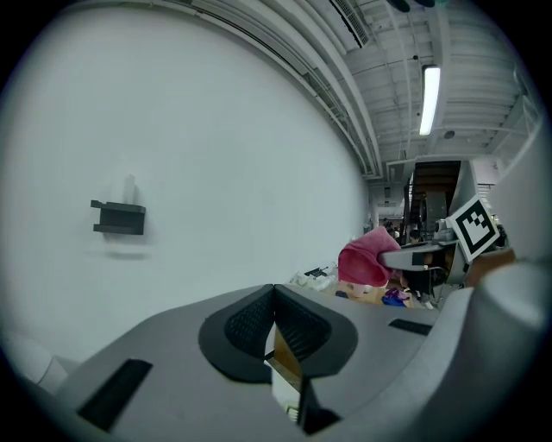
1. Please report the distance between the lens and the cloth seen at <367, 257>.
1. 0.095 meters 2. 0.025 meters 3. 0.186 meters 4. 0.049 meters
3
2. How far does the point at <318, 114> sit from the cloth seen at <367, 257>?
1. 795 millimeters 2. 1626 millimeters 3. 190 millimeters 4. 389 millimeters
2
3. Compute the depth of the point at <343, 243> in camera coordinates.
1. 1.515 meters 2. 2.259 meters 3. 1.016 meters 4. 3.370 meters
1
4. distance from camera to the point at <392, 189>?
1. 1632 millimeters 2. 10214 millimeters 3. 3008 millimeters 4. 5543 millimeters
3
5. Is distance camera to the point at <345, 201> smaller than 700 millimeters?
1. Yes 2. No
2
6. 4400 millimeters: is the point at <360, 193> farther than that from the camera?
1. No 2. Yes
1
